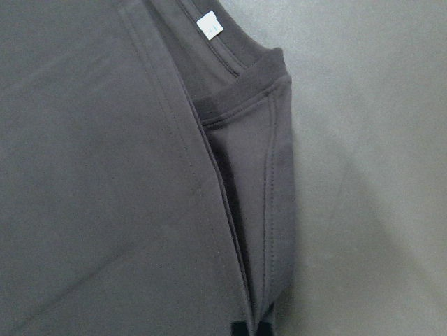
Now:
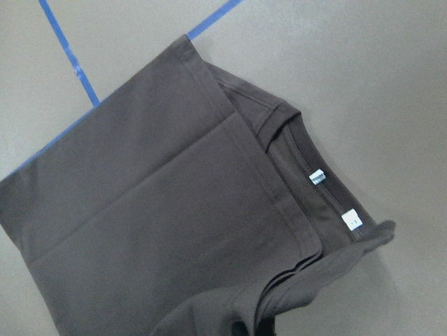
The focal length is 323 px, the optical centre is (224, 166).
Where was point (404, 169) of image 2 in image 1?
out of view
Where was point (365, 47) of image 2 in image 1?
out of view
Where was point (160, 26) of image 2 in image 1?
out of view
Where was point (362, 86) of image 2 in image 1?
[422, 40]
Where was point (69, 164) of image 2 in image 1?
out of view
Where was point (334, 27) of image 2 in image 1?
out of view
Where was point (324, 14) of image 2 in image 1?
out of view
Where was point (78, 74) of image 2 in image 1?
out of view
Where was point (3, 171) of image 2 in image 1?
out of view
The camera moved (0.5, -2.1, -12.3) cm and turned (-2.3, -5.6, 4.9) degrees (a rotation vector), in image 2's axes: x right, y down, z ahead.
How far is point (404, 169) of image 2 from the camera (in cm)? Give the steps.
Same point in image 1: out of view, so can't triangulate
Depth by eye ≈ 29.4 cm
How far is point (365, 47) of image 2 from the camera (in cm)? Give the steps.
Same point in image 1: out of view, so can't triangulate
Depth by eye ≈ 30.9 cm
